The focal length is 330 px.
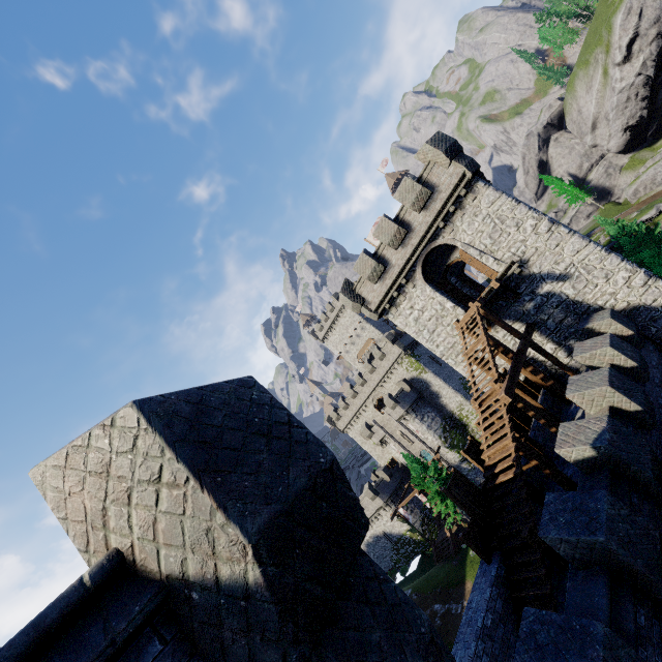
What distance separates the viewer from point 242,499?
2023 mm

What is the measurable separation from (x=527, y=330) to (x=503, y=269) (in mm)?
3554

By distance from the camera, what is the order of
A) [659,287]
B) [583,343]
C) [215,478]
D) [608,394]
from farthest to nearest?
[659,287]
[583,343]
[608,394]
[215,478]

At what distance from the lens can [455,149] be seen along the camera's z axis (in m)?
18.4

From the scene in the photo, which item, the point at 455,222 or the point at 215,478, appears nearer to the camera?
the point at 215,478

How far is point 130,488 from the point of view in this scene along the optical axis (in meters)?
2.16

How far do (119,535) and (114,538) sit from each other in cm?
6

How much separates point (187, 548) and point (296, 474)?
2.71 ft

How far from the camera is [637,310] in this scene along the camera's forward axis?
639 inches

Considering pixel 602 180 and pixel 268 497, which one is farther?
pixel 602 180

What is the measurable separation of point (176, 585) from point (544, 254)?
2066 centimetres

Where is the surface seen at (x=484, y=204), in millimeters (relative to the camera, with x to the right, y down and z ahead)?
(8592, -7088, 18516)

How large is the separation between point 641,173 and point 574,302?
198 ft

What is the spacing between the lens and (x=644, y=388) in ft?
41.1

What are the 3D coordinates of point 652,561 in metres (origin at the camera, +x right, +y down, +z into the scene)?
(6.42, 4.60, 6.62)

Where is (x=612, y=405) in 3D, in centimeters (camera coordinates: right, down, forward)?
(935, 249, 1098)

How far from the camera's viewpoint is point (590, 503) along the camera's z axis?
7.52 meters

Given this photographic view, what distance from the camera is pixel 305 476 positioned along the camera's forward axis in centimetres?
256

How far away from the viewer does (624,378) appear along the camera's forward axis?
1149 cm

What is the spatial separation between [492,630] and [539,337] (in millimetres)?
14319

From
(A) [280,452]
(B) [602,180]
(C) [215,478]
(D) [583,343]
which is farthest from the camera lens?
(B) [602,180]

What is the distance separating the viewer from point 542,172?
7306cm

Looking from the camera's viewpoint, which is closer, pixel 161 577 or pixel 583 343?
pixel 161 577
